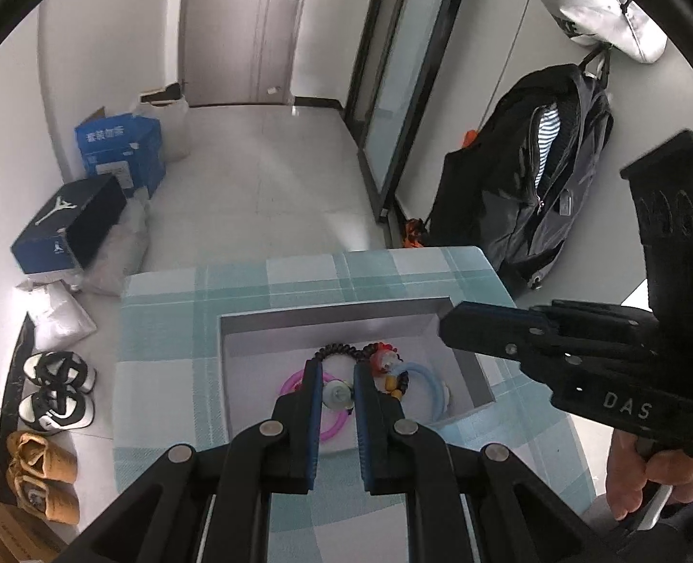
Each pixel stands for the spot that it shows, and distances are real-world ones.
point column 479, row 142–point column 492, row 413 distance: 46.3 cm
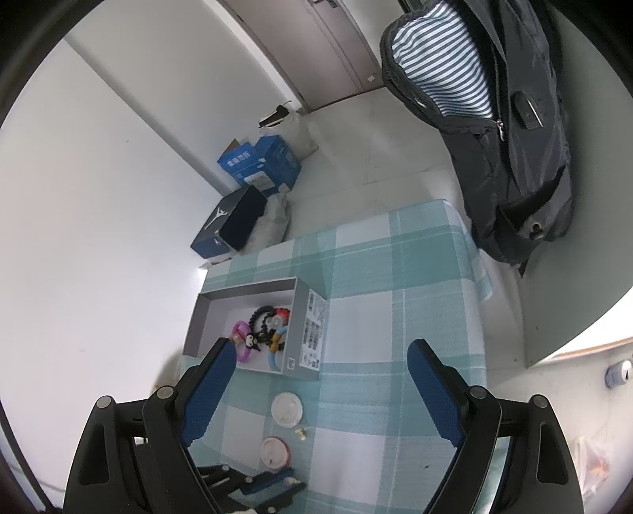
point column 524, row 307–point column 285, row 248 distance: 58.6 cm
